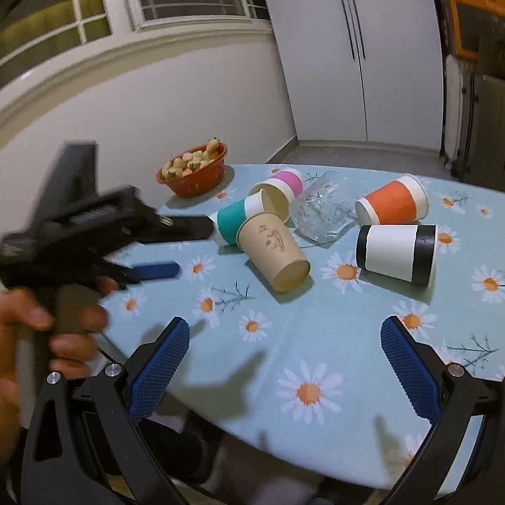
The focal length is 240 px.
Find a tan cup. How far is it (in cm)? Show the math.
Position in the image: (263, 238)
Endpoints: (248, 219), (300, 282)
Size in pixels = √((300 - 248)² + (282 - 219)²) = 82 px
True size ≈ 10.1 cm
Depth = focal length · true size / size in pixels = 240 · 10.1 / 82 = 29.6 cm
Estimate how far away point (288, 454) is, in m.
0.166
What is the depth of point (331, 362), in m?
0.226
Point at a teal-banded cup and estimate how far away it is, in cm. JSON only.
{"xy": [230, 218], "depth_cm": 34.0}
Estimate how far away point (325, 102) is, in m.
1.352
